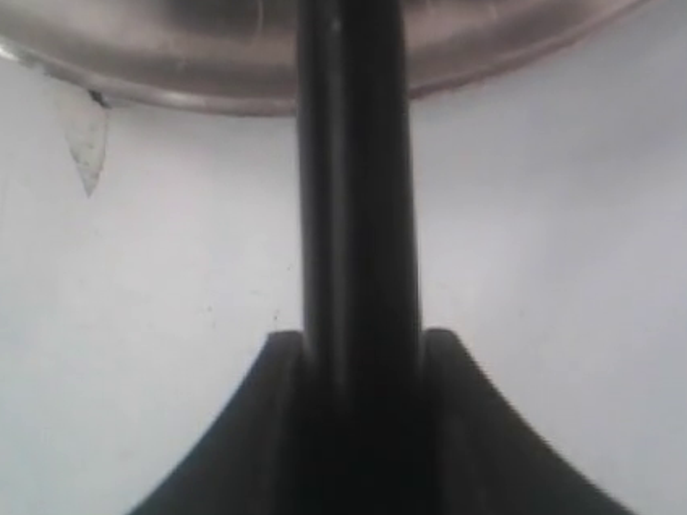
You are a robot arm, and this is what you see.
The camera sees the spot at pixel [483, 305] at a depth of eighteen centimetres.
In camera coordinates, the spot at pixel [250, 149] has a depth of seventeen centimetres.
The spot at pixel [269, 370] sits eleven centimetres from the camera.
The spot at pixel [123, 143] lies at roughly eighteen centimetres from the camera.
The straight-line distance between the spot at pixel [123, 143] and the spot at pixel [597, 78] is ten centimetres.
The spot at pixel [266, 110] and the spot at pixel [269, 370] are seven centimetres apart.
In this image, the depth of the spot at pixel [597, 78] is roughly sixteen centimetres.
